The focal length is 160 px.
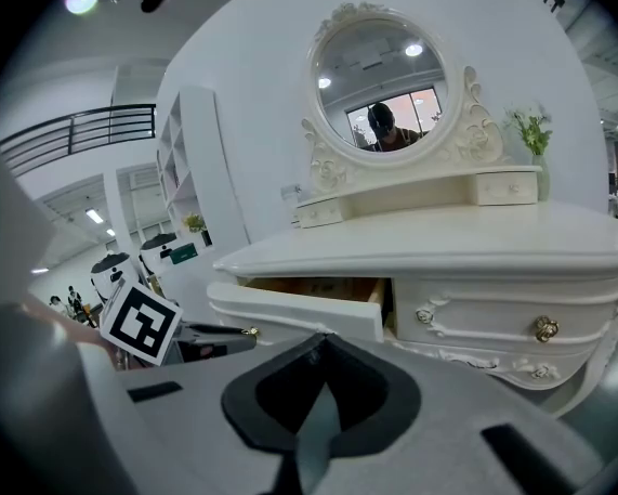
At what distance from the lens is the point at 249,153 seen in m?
0.84

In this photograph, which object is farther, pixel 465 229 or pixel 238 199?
pixel 238 199

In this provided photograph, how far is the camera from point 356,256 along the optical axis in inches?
7.79

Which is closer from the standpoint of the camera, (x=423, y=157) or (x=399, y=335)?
(x=399, y=335)

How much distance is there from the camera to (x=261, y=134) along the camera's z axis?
0.74 meters

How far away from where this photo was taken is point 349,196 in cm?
50.5

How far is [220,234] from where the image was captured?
973 millimetres

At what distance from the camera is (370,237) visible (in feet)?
0.85

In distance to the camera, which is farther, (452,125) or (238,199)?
(238,199)

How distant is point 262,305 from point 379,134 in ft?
1.97

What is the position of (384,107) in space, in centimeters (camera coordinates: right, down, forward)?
(24.0, -47.1, 41.0)

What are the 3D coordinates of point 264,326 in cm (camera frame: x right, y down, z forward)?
(-6.8, 11.7, 22.5)

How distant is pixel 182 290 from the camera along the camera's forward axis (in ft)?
2.55

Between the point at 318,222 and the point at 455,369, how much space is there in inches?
20.62

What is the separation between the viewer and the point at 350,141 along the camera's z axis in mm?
520

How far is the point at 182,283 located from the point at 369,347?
1.03 m

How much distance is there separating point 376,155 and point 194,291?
110.0 cm
